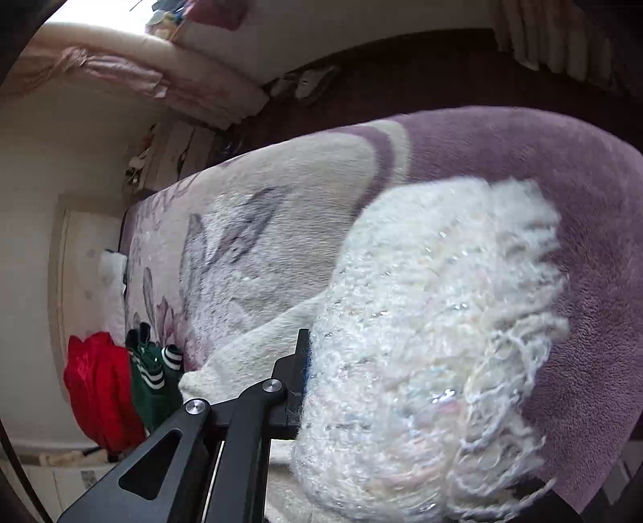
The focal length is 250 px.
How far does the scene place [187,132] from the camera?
3.614 feet

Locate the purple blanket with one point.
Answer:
[543,169]

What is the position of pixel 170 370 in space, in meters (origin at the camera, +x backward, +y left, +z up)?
(-0.472, 0.335, -0.220)

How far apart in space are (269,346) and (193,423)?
0.594ft

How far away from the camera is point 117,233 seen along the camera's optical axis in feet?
3.793

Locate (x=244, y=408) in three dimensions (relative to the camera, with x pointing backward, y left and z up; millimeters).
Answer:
(-73, 24, -45)

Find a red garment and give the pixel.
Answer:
(97, 386)

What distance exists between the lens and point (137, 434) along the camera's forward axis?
2.493 ft

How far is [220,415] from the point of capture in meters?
0.074

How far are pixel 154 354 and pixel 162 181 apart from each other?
0.993 metres

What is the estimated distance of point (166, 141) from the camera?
1.033 m

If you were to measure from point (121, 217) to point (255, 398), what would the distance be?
1.657 metres

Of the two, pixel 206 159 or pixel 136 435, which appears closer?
pixel 136 435

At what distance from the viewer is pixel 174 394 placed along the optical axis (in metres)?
0.467

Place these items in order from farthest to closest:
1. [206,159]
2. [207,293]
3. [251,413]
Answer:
[206,159] > [207,293] > [251,413]

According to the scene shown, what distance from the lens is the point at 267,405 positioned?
7.6 centimetres

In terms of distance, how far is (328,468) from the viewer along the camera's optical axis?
0.209 feet

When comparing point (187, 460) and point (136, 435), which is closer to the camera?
point (187, 460)

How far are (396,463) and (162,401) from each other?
0.600 meters
